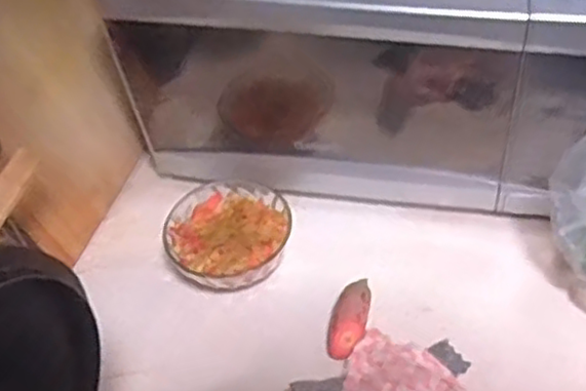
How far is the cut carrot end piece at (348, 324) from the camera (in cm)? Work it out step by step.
Edge pixels: (356, 280), (341, 360)
True size ≈ 7.6 cm
Size in pixels = sqrt((356 - 341)^2 + (360 - 280)^2) = 81 px
Focal length ≈ 710 px
Depth = focal length * true size / size in pixels = 710 * 7.6 / 81 = 66.6 cm
